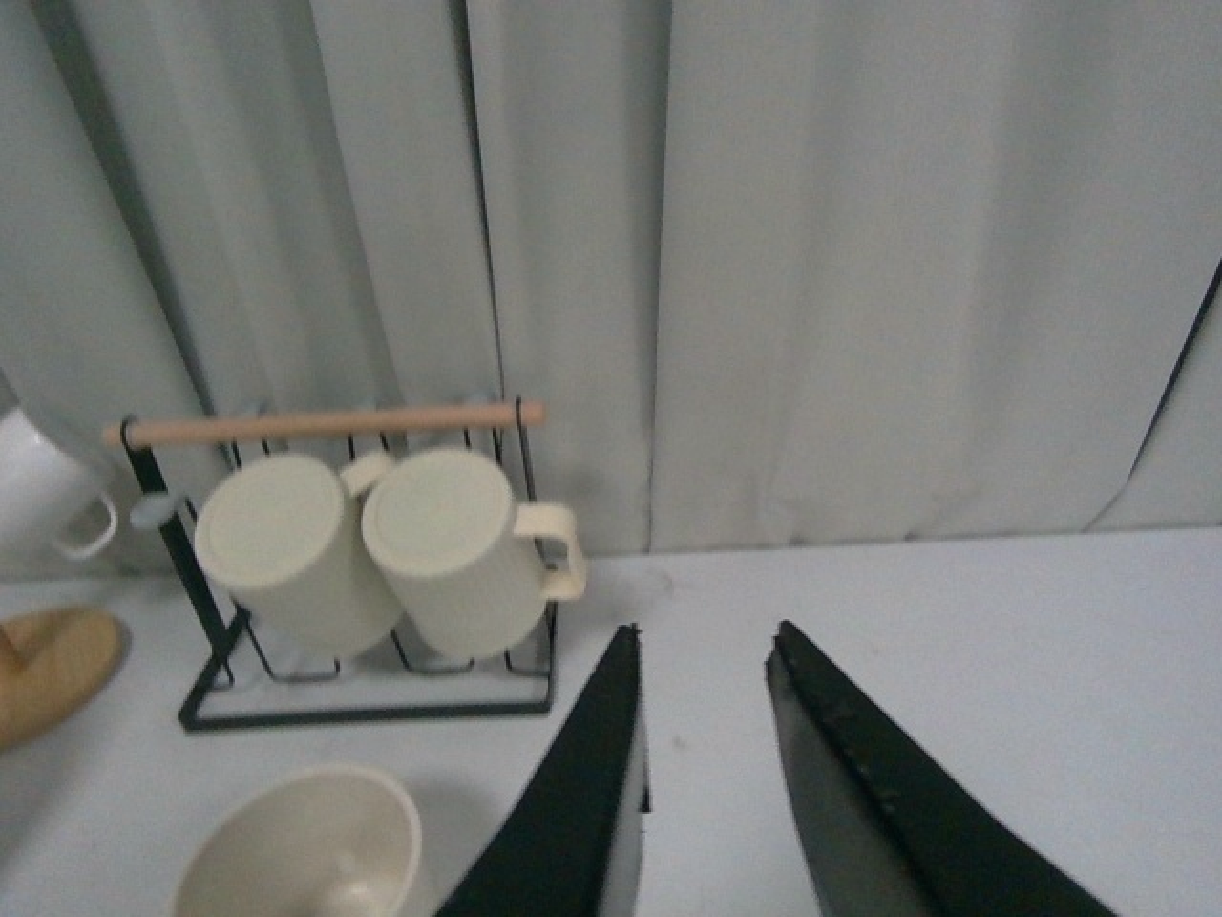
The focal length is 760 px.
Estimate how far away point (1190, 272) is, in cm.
43.6
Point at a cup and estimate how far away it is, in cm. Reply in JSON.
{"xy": [447, 533], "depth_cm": 36.1}
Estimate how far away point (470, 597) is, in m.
0.371
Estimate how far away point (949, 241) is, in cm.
42.9
